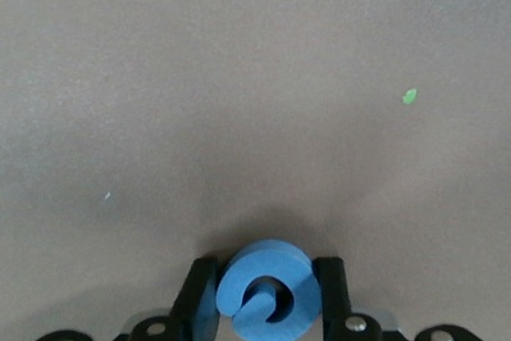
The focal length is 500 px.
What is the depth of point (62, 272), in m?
0.161
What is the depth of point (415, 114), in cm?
15.1
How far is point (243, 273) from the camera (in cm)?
15.0
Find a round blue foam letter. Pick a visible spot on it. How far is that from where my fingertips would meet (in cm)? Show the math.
Where the fingertips would meet: at (267, 283), depth ~ 16.4 cm
Round blue foam letter: at (268, 294), depth ~ 15.0 cm
Forward = object depth - fingertip depth = 15.0 - 16.4 = -1.4 cm
Right of the fingertips ~ 0.1 cm
Down from the fingertips ~ -0.2 cm
Total distance = sqrt(forward**2 + right**2 + down**2) = sqrt((-1.4)**2 + 0.1**2 + (-0.2)**2) = 1.4 cm
